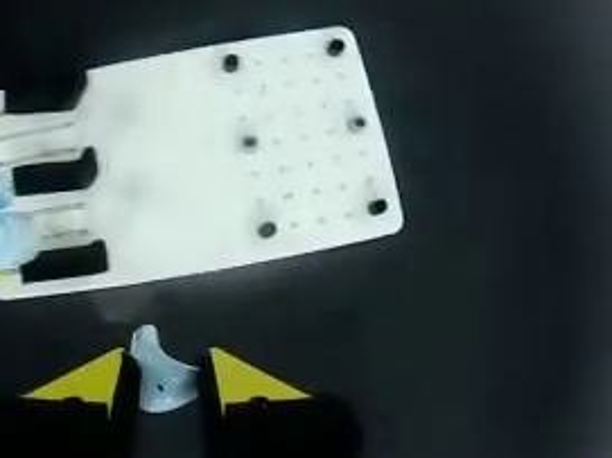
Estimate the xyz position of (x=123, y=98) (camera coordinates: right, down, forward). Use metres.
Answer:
(-0.126, -0.092, 0.307)

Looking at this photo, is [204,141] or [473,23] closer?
[204,141]

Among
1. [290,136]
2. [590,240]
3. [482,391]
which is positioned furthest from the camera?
[590,240]

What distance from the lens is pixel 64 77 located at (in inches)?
10.80

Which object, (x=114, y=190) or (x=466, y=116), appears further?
(x=466, y=116)

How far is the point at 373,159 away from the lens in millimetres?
340

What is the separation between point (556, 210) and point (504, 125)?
8.8 centimetres

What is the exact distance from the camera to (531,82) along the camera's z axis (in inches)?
15.02

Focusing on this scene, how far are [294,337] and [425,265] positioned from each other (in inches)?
4.30

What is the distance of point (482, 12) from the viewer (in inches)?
14.85

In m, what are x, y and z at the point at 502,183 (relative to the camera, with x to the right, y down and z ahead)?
(0.163, -0.032, 0.367)

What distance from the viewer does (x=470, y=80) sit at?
0.37 m

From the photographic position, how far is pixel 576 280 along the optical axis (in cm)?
37.8

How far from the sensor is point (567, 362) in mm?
373

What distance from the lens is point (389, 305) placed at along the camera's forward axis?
1.123 ft

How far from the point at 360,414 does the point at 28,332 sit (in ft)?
0.81

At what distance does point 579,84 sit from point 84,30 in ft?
1.46

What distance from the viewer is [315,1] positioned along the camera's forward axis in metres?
0.35

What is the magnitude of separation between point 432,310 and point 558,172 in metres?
0.17

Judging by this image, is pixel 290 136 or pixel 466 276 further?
pixel 466 276

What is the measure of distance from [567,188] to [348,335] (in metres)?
0.23

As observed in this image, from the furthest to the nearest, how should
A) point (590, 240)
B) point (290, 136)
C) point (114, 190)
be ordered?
point (590, 240) → point (290, 136) → point (114, 190)

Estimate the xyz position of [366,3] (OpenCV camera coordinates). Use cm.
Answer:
(5.7, -17.8, 35.5)
